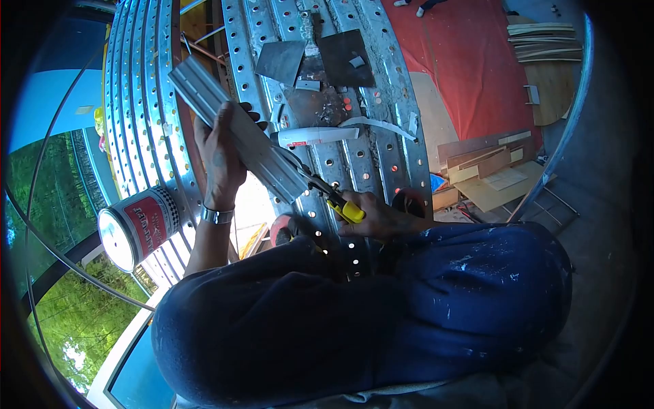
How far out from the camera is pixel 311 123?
416mm

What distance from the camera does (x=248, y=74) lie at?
0.382 m

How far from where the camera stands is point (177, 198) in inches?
18.20

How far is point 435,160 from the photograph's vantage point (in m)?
2.930

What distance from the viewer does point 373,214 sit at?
1.037 feet

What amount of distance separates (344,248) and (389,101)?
36.3 cm

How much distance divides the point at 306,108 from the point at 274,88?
0.285 feet

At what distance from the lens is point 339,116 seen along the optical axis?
0.411 metres

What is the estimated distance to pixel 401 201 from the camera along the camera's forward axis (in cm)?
45.3

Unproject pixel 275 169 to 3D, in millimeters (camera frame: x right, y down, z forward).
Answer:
(-73, -46, 282)

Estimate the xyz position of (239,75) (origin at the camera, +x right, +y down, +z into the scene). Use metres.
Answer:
(-0.203, -0.290, 0.381)

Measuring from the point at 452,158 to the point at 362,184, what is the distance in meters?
3.194

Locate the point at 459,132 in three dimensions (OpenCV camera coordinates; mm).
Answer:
(2138, -1141, 2799)

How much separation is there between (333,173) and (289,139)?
0.399 ft

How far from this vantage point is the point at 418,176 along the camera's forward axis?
46.2 centimetres

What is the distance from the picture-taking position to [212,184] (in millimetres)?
235
